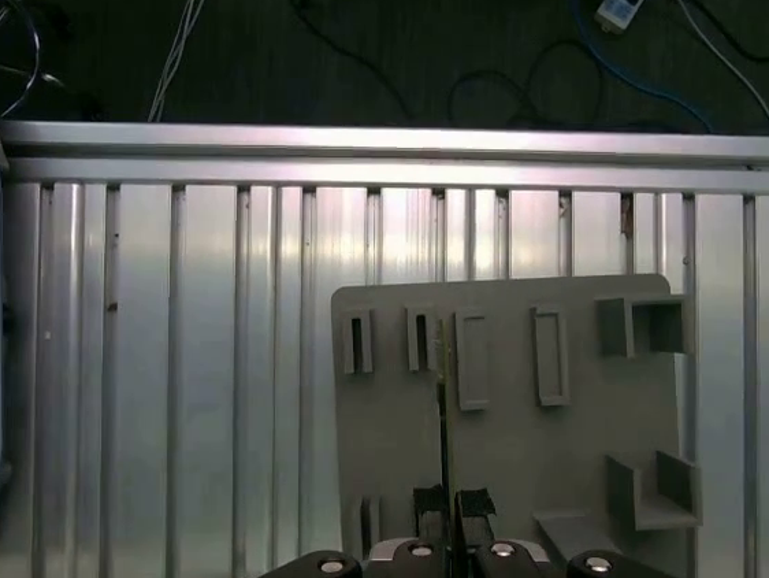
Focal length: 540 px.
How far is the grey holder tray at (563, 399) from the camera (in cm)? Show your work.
True size ≈ 20.5 cm
Opposite edges: (338, 438), (676, 424)
Size in the image = √((676 - 338)² + (438 - 424)²) = 338 px
Distance = focal length × true size / size in the image = 540 × 20.5 / 338 = 32.8 cm
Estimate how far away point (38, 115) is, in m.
1.136
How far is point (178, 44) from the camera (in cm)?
117.2
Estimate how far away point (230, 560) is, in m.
0.324
